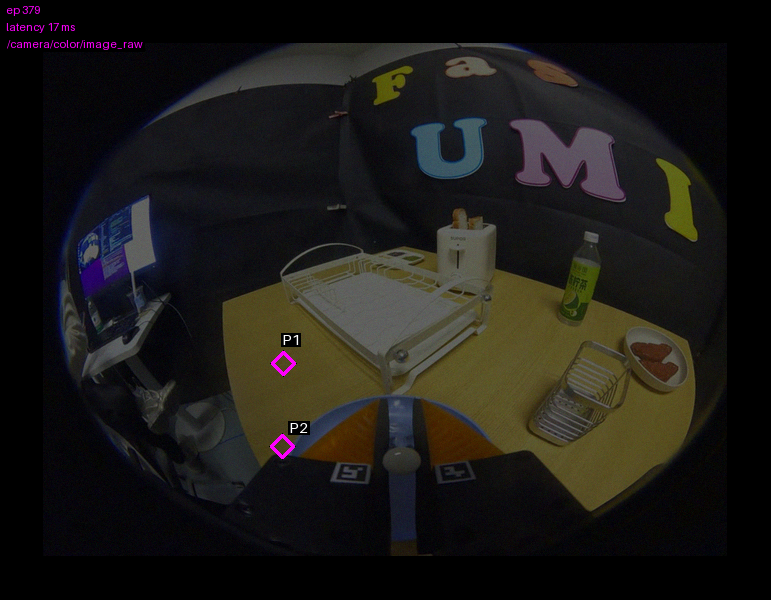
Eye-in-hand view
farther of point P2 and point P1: Point P1.
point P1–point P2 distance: 17.5 cm.
